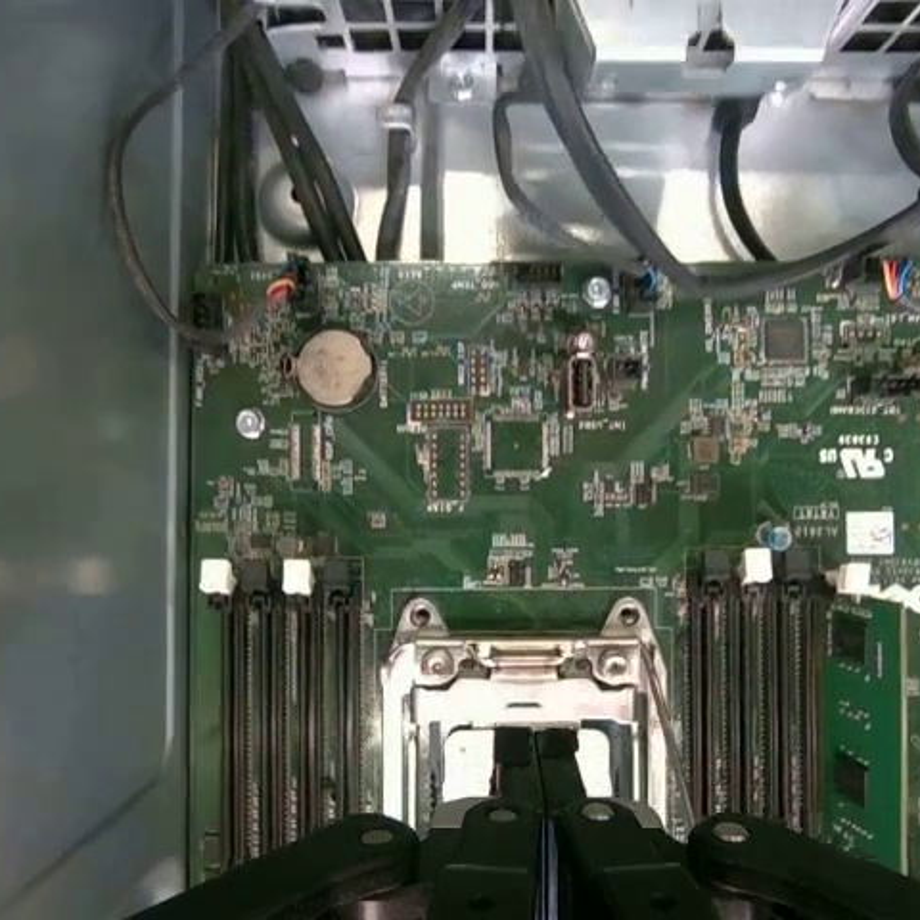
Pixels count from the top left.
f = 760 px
I'd like the distance from the camera to the coin battery.
approx. 20.1cm

Determine the physical width of the coin battery.
approx. 2.0cm

the depth at the cover?
approx. 19.8cm

